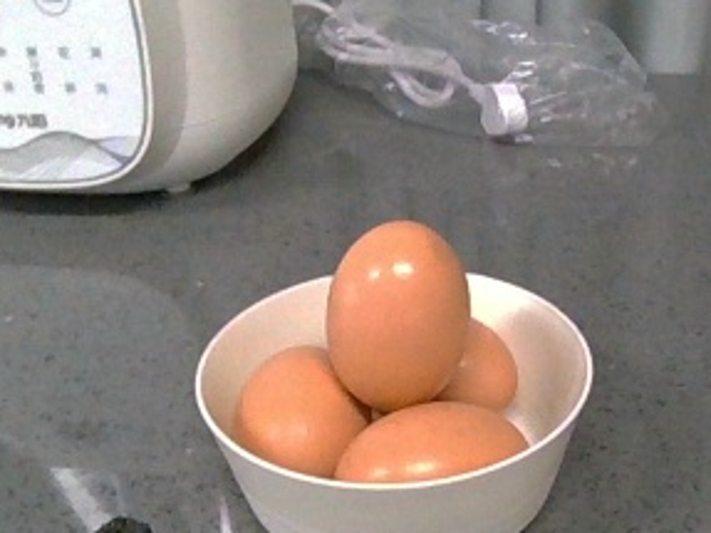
> What's the distance between the spot at pixel <494, 502> and the white bowl @ <385, 524>, in centimeters? Digits only.
3.0
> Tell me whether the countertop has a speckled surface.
Yes, it is speckled.
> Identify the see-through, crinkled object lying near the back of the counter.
It is a clear plastic bag with a white cord in it.
> Is the spot at pixel <28, 350> in front of the white bowl @ <385, 524>, as seen from the camera? Write 1 for yes and 0 for no.
0
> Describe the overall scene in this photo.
A white bowl holding four brown eggs sits on a speckled grey countertop. Behind it on the left is part of a rounded, pale kitchen appliance with a printed front panel. A clear plastic bag with a white cord lies towards the back.
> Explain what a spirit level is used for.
A spirit level is used to check whether a surface is perfectly horizontal or vertical.
